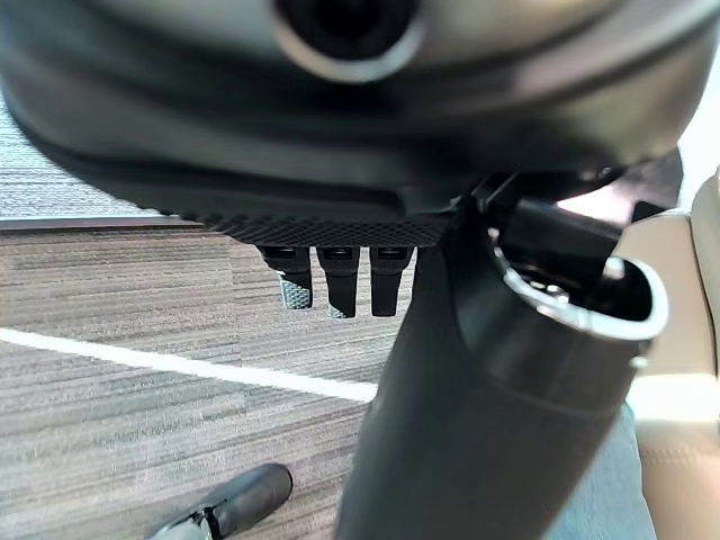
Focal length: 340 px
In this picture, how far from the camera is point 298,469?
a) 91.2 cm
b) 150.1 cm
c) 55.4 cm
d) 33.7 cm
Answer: c
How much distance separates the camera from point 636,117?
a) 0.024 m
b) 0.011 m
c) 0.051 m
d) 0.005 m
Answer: c
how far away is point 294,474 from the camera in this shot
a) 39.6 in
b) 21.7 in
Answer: b
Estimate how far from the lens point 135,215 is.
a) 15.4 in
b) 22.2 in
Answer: b
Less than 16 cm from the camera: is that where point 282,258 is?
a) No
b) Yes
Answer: b
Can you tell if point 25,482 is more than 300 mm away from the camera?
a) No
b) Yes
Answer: b
